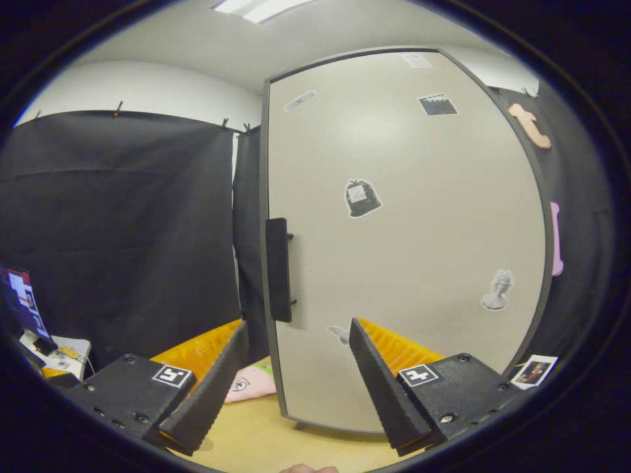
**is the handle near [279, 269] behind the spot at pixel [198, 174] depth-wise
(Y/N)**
N

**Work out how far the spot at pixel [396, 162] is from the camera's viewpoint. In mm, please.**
216 mm

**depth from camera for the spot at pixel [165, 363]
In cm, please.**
6.3 cm

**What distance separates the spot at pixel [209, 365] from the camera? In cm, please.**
7.3 cm

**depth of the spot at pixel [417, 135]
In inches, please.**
7.9 in

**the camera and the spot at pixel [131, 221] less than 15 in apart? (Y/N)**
N

